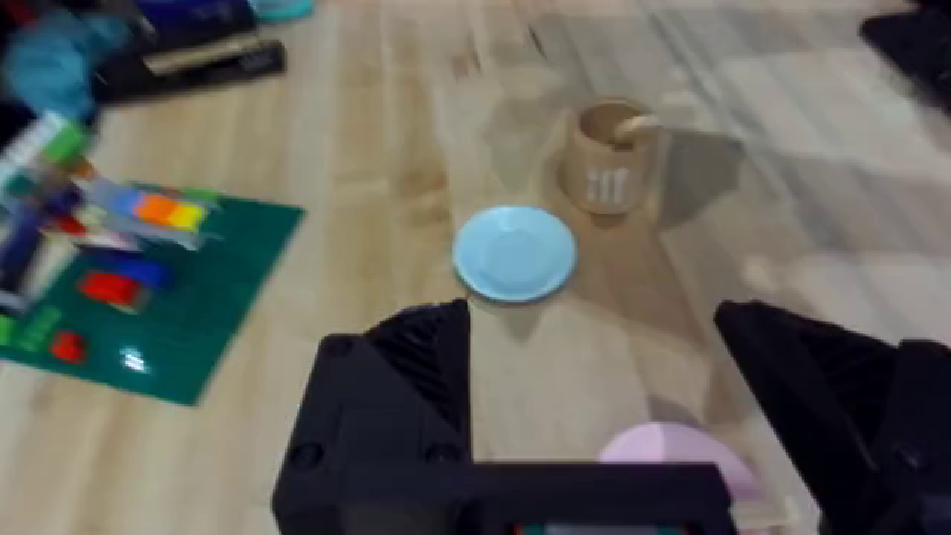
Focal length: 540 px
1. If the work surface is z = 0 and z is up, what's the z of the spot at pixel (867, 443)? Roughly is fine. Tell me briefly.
Its height is 20 cm.
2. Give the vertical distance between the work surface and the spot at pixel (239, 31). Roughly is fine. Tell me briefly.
It's 4 cm up.
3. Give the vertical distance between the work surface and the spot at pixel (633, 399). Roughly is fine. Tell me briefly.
It's 0 cm up.
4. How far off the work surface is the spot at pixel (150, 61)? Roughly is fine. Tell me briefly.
It's 3 cm up.
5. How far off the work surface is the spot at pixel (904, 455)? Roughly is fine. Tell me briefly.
Its height is 20 cm.
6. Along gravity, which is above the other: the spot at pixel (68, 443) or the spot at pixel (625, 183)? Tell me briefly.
The spot at pixel (625, 183) is higher.
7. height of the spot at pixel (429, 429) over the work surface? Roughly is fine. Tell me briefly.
Its height is 20 cm.
